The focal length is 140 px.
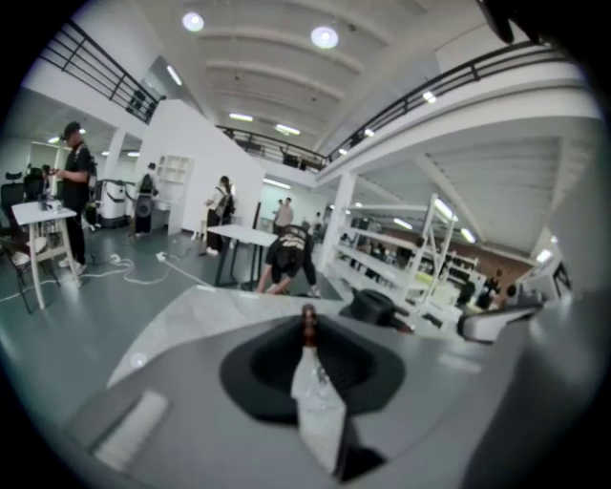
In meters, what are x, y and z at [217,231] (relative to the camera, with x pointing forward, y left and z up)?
(1.374, 0.947, 0.136)

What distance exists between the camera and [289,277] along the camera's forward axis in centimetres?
157.4

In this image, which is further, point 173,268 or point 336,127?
point 336,127

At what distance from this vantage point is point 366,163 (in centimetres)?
231.1

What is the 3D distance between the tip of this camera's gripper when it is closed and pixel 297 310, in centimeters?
45.3

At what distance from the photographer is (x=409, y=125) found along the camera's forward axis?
1.274 metres

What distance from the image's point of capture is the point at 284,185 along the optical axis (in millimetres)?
5365

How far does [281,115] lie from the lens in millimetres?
5665

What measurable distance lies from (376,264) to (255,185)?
3.229 meters

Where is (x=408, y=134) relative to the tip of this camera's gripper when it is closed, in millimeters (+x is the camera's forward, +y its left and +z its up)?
(1251, -1310, 1491)

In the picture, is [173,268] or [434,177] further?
[434,177]

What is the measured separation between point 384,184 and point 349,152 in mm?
1476

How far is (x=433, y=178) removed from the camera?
5.908 ft

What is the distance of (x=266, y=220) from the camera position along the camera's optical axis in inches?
216.43

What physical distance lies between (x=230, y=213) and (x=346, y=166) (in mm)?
2666

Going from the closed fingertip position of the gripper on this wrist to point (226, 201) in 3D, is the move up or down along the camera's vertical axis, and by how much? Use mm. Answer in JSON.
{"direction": "up", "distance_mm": 820}

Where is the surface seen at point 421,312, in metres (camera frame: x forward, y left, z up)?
(1.460, -1.478, -0.883)

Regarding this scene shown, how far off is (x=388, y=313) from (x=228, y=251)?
3228 millimetres

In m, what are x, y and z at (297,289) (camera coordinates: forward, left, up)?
(2.161, 0.145, -0.704)

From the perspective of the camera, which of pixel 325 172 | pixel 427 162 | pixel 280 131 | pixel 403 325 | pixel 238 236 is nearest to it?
pixel 403 325

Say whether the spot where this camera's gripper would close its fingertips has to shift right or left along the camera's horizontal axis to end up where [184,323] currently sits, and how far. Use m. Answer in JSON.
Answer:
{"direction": "left", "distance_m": 0.334}

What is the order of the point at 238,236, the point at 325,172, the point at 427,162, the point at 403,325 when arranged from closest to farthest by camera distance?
the point at 403,325 → the point at 238,236 → the point at 427,162 → the point at 325,172

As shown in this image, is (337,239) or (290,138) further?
(290,138)

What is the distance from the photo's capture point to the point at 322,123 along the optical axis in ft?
19.180

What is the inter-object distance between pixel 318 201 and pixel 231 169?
3.619m

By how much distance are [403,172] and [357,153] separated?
1.058 m

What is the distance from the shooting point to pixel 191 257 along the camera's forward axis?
2058 mm
